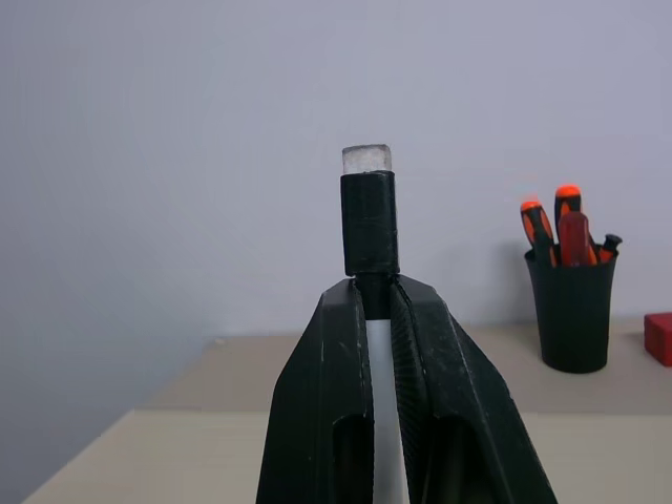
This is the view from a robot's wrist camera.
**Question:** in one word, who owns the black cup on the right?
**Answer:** unknown

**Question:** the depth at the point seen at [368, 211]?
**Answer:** about 0.100 m

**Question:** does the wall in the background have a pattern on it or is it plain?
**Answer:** the wall looks plain, with no pattern on it.

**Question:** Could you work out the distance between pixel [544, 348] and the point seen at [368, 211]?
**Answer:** about 0.412 m

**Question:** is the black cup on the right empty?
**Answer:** no, it has several tools with orange and red handles sticking out of it.

